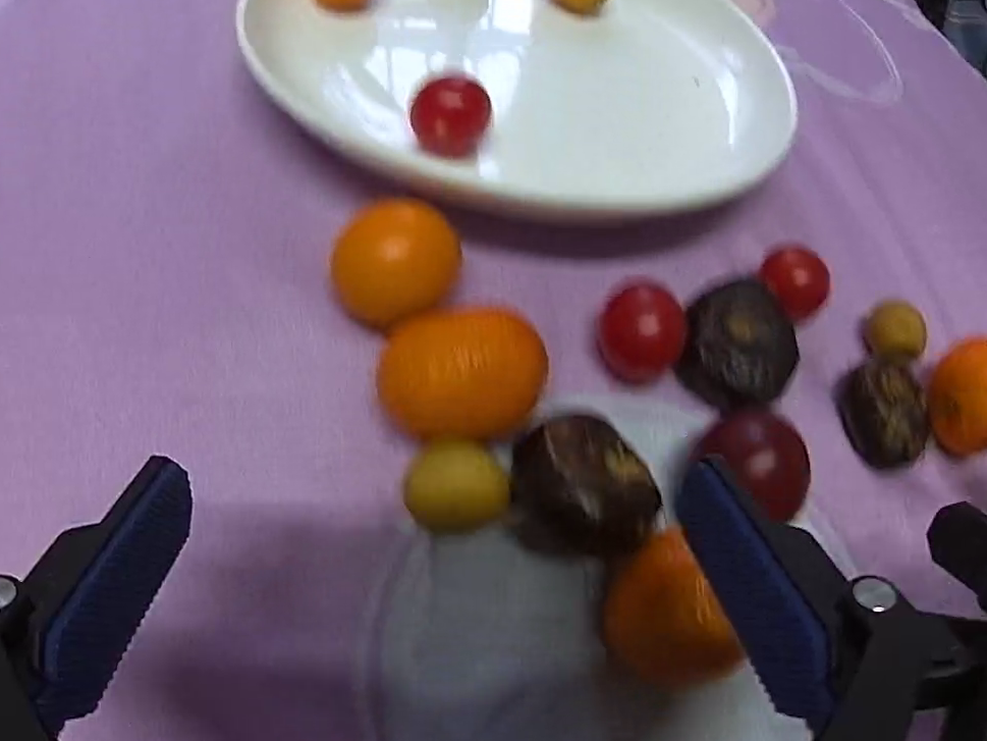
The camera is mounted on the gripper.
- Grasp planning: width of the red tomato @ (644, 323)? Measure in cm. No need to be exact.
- 3 cm
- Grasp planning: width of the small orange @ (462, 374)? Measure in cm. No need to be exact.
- 4 cm
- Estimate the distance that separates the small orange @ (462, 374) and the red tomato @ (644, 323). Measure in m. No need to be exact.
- 0.06 m
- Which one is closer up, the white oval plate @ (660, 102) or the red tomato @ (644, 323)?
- The red tomato
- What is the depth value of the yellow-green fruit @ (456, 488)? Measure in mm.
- 147 mm
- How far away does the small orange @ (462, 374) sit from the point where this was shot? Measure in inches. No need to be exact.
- 6 in
